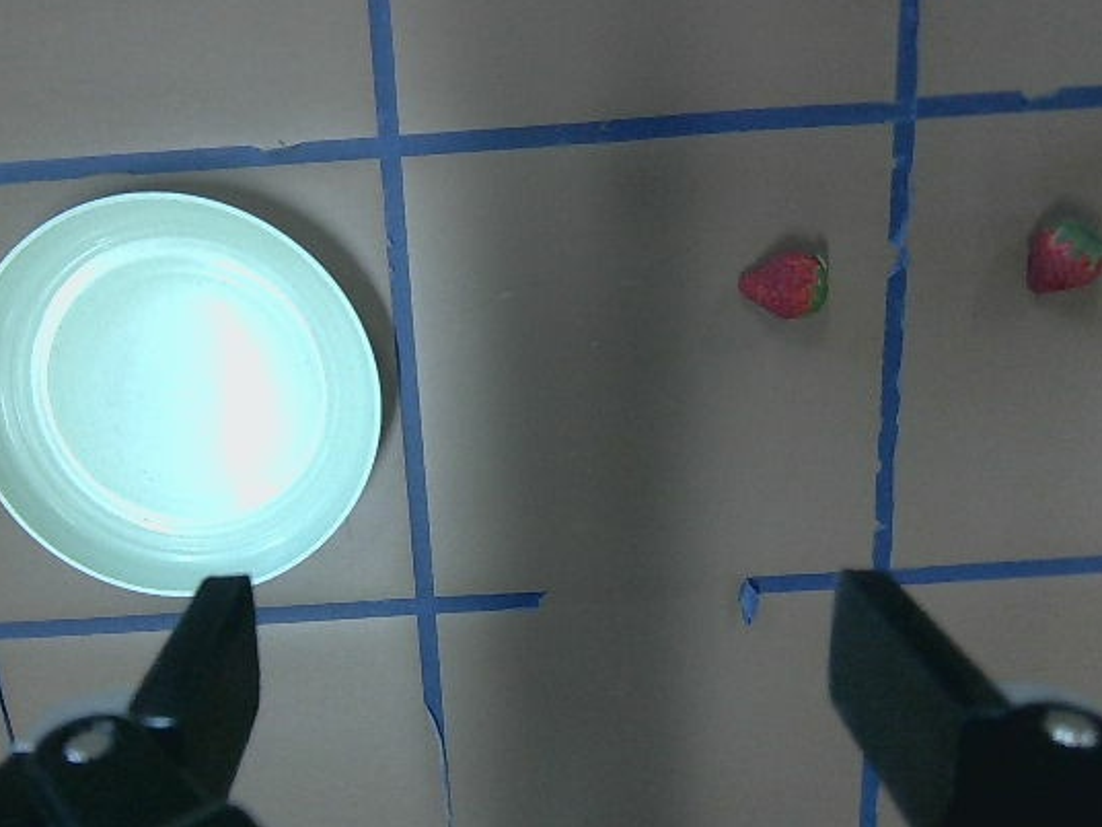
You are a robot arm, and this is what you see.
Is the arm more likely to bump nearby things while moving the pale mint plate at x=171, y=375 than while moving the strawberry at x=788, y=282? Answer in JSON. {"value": "yes"}
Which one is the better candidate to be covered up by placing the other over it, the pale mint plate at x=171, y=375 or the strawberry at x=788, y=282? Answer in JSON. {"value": "the strawberry"}
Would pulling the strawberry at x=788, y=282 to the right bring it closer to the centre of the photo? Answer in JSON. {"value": "no"}
